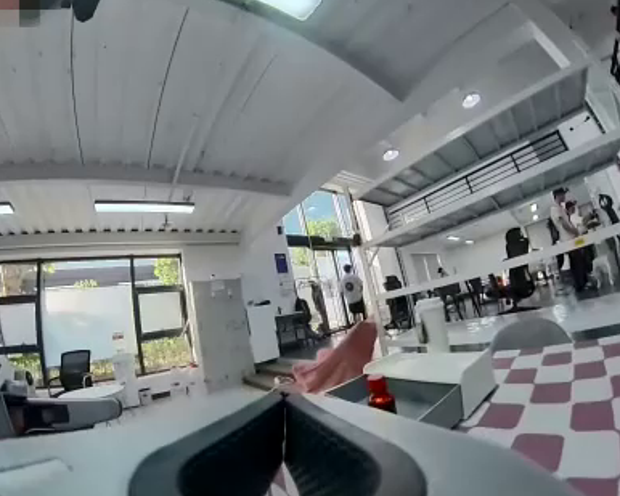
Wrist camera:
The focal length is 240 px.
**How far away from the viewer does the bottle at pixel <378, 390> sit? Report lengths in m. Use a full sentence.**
The camera is separated from the bottle at pixel <378, 390> by 0.35 m.

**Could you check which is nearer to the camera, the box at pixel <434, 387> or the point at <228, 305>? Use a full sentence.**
Measured from the camera, the closer of the box at pixel <434, 387> and the point at <228, 305> is the box at pixel <434, 387>.

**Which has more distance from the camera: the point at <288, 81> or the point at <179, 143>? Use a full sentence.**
In terms of distance to the camera, between the point at <179, 143> and the point at <288, 81> the larger belongs to the point at <179, 143>.

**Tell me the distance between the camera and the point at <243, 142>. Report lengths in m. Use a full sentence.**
From the viewpoint of this photo, the point at <243, 142> is 2.52 m away.

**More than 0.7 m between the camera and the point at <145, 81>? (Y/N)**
Y

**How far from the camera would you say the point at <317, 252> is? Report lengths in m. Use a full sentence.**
Along the camera's viewing axis, the point at <317, 252> is 6.59 m out.

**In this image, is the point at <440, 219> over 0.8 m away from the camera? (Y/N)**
Y

